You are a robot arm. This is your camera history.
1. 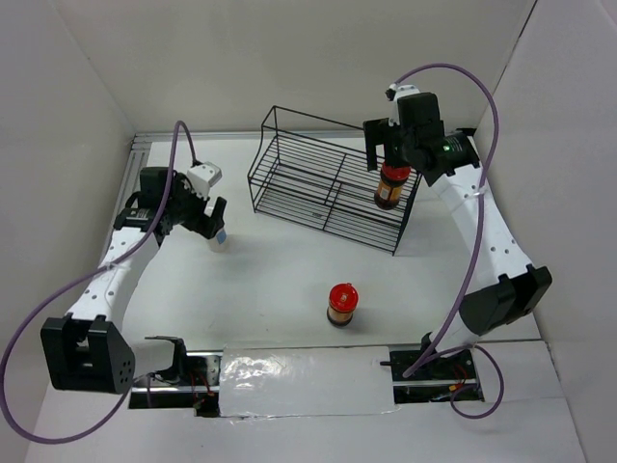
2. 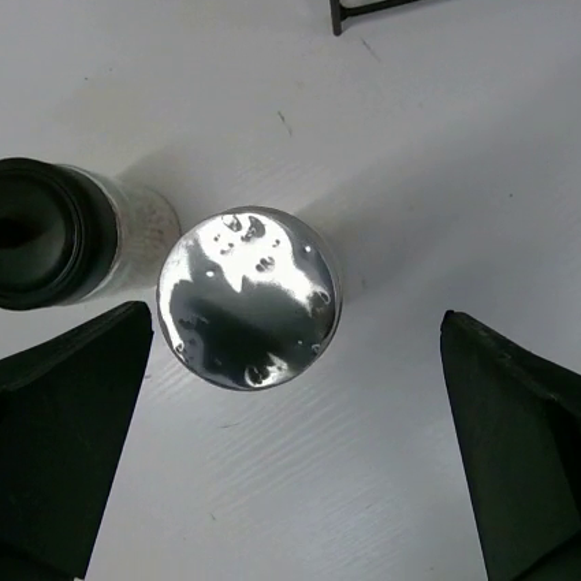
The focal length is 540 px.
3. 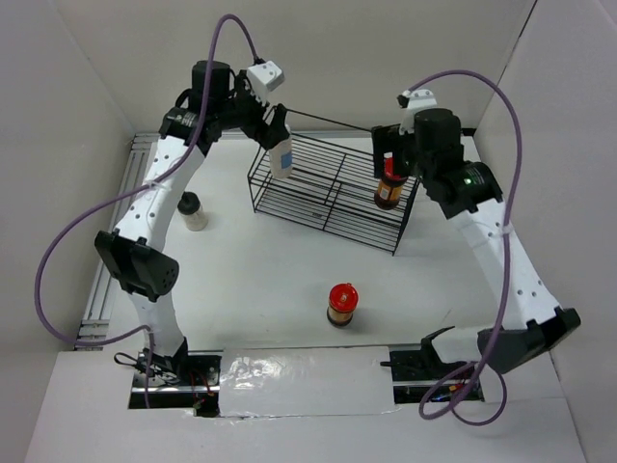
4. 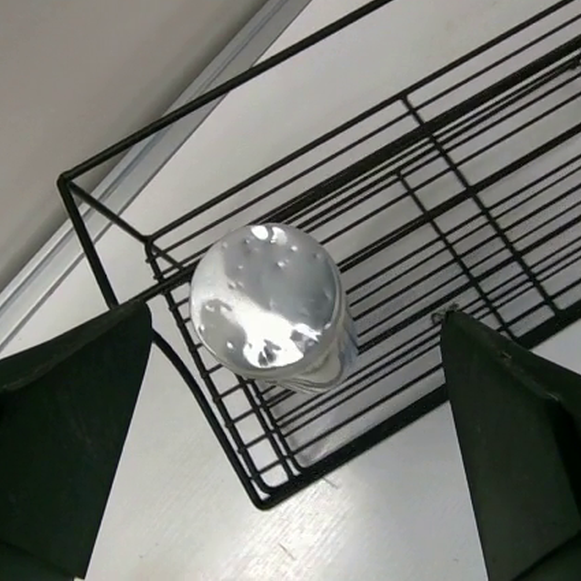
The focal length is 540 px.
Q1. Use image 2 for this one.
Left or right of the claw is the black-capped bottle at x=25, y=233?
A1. Left!

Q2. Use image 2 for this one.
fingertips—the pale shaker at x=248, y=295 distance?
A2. Distance is 0.023 m.

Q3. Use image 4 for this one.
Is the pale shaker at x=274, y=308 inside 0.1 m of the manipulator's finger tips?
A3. yes

